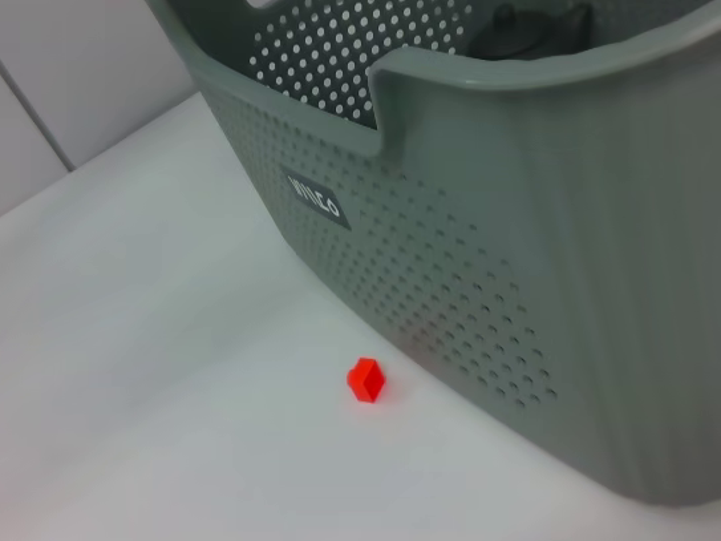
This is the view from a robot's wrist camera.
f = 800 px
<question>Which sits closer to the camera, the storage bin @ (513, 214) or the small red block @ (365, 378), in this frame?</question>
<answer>The storage bin.</answer>
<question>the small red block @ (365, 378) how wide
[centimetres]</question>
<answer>1.8 centimetres.</answer>
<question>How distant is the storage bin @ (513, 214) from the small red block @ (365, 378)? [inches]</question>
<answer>7.1 inches.</answer>
